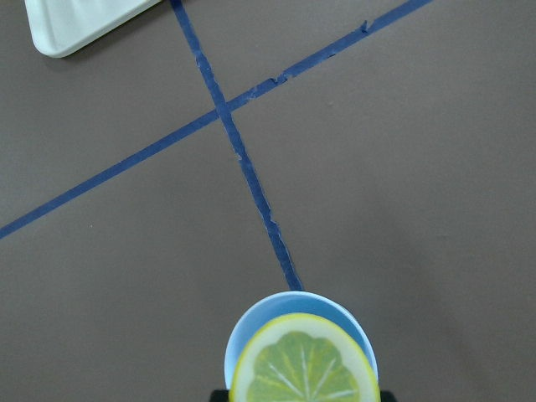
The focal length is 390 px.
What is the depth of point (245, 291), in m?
0.295
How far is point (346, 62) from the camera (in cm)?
30.2
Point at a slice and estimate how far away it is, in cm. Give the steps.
Pixel: (300, 358)
Opposite edges: (240, 357), (365, 357)
Size in pixels = 365 − 240 = 125 px
Actual size ≈ 4.2 cm
Depth = focal length × actual size / size in pixels = 390 × 4.2 / 125 = 13.1 cm
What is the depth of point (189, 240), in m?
0.315
